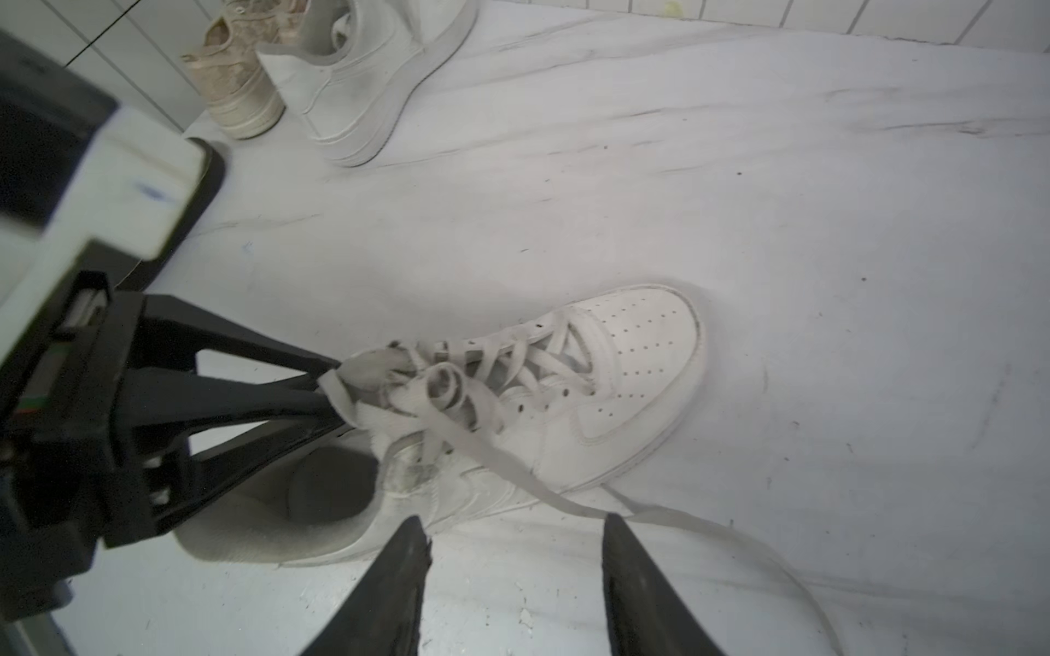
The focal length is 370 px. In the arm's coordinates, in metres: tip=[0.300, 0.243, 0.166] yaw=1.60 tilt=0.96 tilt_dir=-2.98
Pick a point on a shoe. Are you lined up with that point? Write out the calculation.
Shoe: pixel (369, 48)
Where the gripper would land if lowered straight down: (555, 536)
Gap right in the image ≈ -0.153 m
Gap up in the image ≈ 0.382 m
Image right, in the arm's axes = (cos(yaw), sin(yaw)) = (cos(1.60), sin(1.60)) = (-0.029, 1.000)
Image up, in the arm's axes = (-sin(yaw), cos(yaw)) = (-1.000, -0.029)
Move = gap right × image right + gap up × image up = -0.153 × (-0.029, 1.000) + 0.382 × (-1.000, -0.029) = (-0.378, -0.164) m
Goal = tip + move = (0.300, 0.243) + (-0.378, -0.164) = (-0.078, 0.079) m
Distance to move = √((-0.378)² + (-0.164)²) = 0.412 m
Lined up (within 0.02 m)? 0.412 ≥ 0.02, so no
